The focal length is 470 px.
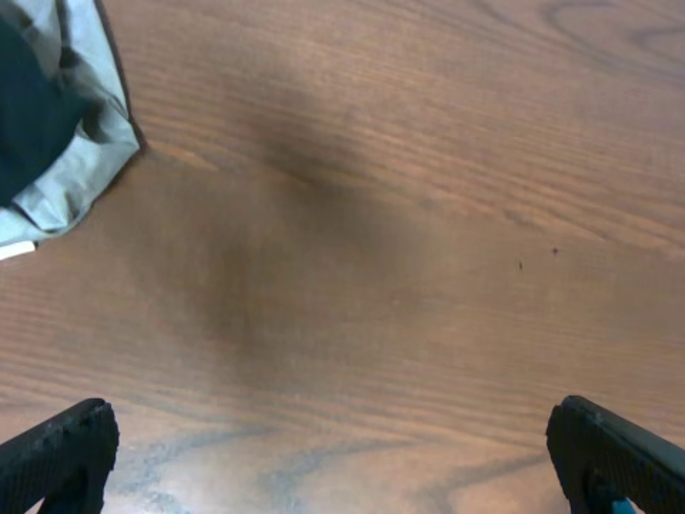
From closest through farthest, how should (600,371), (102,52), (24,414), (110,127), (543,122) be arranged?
1. (24,414)
2. (110,127)
3. (102,52)
4. (600,371)
5. (543,122)

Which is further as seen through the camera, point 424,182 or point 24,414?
point 424,182

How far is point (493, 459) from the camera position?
1.106 ft

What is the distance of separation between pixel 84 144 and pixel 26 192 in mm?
50

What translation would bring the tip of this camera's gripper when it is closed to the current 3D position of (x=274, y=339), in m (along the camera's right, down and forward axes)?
(-0.046, 0.024, 0.233)

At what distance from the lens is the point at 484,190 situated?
0.402 meters

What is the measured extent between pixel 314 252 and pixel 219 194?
8.4 centimetres

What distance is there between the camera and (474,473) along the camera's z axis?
0.331 metres

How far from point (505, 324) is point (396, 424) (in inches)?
4.72

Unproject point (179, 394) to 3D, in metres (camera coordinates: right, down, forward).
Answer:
(-0.108, 0.091, 0.304)

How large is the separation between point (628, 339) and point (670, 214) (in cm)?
13.8

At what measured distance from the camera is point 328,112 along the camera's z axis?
0.391 m

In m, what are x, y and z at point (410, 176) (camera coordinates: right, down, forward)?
(0.057, -0.068, 0.390)

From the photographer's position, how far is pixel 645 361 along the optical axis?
1.274ft

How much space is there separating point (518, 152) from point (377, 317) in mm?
207

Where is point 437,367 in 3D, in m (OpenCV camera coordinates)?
(0.071, 0.083, 0.348)

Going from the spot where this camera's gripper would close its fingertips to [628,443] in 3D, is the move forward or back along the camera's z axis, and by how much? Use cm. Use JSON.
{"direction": "back", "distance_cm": 2.2}

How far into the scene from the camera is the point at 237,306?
0.329 metres

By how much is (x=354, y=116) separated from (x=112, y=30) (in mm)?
209

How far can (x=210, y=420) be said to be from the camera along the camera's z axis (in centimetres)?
30.4

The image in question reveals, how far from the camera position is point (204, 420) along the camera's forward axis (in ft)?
0.995

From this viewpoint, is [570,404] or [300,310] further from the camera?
[300,310]

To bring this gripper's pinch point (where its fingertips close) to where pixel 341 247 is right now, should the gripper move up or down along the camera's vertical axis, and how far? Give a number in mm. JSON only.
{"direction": "up", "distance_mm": 41}

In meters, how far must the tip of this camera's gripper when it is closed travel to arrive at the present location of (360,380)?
0.244

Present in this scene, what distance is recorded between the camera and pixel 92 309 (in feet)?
1.007

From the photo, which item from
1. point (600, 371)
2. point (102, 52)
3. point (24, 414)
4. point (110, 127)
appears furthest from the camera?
point (600, 371)
